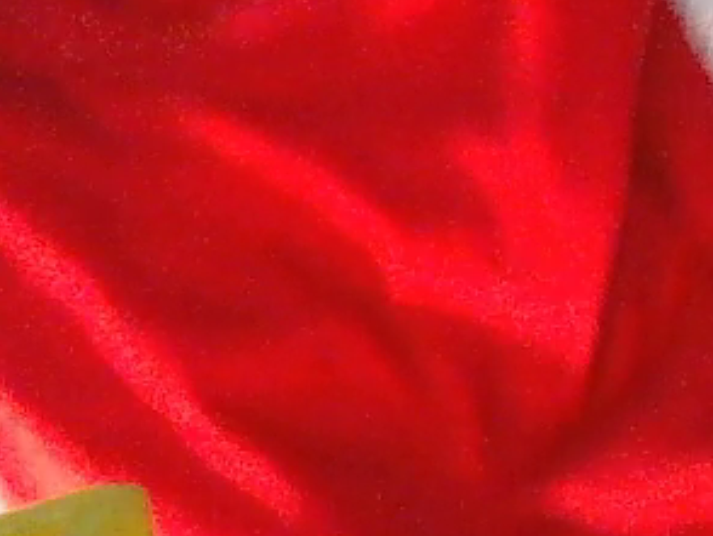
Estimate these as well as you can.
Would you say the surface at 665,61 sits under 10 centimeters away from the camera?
No.

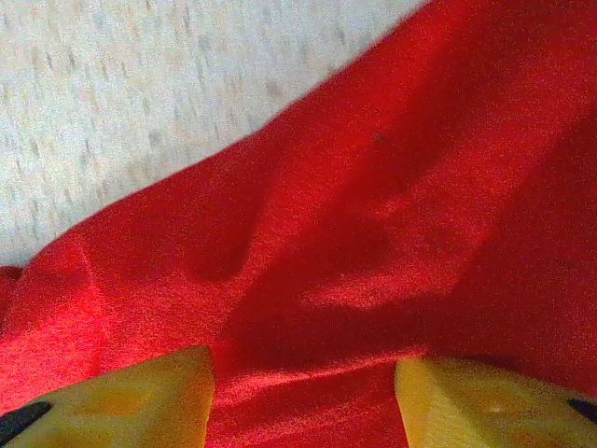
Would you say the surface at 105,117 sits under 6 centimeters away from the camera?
No.

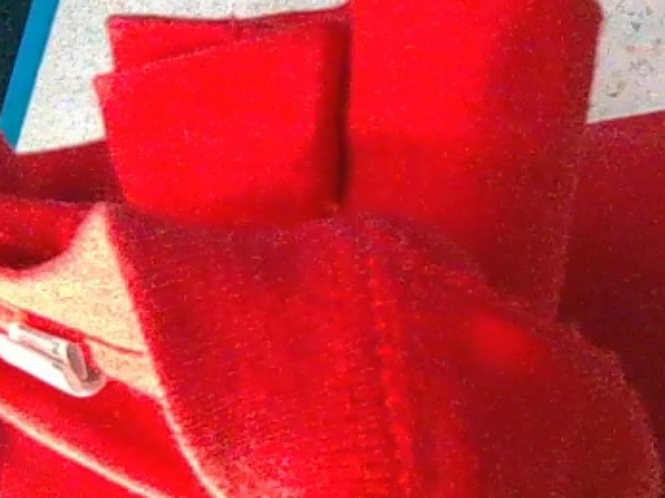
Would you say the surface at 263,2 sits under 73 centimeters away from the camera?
Yes.

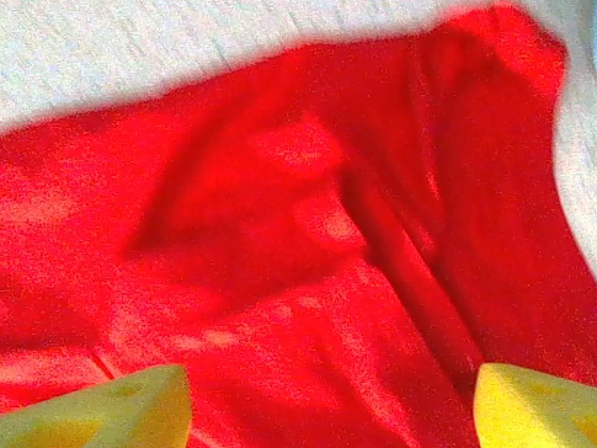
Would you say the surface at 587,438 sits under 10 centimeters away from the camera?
Yes.

